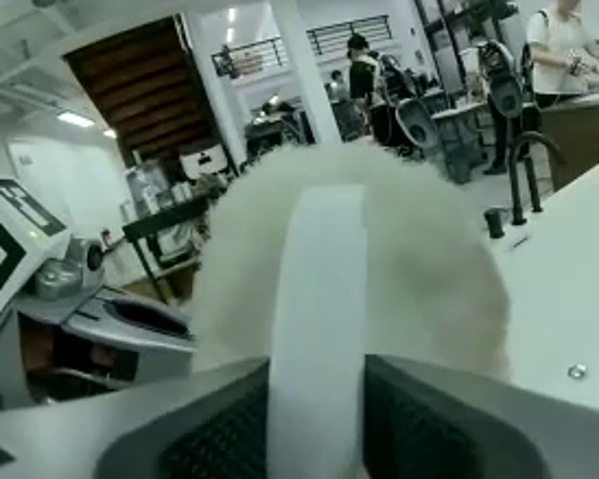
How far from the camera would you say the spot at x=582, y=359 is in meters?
0.82m.
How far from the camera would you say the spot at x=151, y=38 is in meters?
3.08m.
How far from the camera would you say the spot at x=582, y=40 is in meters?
1.57m.
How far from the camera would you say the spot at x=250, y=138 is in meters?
2.48m.
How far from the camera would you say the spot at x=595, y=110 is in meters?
1.26m.
